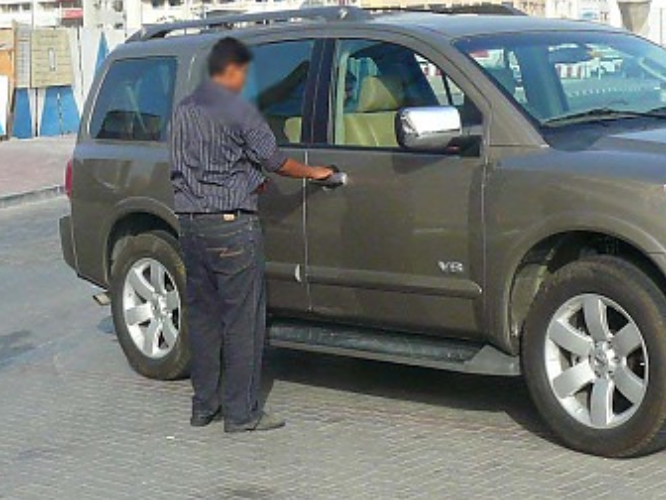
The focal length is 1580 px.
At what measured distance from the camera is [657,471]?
266 inches

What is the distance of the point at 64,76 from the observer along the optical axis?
35058 millimetres

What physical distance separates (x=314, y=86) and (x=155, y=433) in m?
1.96

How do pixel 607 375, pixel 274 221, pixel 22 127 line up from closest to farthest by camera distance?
pixel 607 375, pixel 274 221, pixel 22 127

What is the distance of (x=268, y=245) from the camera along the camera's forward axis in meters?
8.32

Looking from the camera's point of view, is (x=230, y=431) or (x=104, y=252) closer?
(x=230, y=431)

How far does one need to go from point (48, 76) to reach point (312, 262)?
26.9m

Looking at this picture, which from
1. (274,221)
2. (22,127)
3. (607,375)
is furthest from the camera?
(22,127)

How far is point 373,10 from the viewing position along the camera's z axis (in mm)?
8751

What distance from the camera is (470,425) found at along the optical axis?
7.75m

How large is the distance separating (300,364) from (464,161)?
8.25ft

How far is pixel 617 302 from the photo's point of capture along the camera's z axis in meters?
6.80

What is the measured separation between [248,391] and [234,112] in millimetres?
1380

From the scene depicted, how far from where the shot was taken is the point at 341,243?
7.94 meters

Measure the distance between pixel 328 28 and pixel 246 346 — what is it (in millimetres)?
1771

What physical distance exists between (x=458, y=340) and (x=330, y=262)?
821 mm

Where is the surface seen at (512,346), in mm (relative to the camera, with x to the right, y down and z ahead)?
(828, 444, 7333)

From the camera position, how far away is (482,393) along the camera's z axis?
847cm

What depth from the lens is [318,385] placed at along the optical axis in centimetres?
890

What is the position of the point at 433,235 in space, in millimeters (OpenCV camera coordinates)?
(475, -70, 7534)

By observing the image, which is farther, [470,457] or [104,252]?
[104,252]

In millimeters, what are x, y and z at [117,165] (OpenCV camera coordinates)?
(-1247, -488, 9171)

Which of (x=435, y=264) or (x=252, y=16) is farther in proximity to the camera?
(x=252, y=16)
